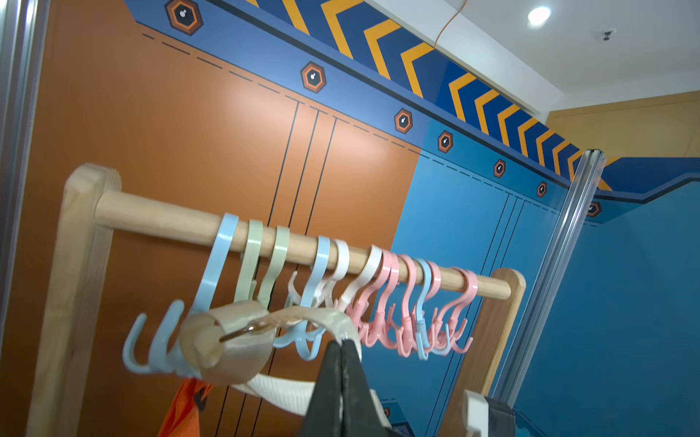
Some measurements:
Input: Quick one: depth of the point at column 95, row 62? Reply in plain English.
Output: The camera's distance to the point at column 95, row 62 comes out to 32.4 cm.
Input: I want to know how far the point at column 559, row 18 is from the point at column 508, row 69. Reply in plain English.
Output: distance from the point at column 559, row 18 to the point at column 508, row 69 is roughly 54.0 cm
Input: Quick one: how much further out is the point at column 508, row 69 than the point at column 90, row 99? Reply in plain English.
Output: Depth-wise, the point at column 508, row 69 exceeds the point at column 90, row 99 by 179.9 cm.
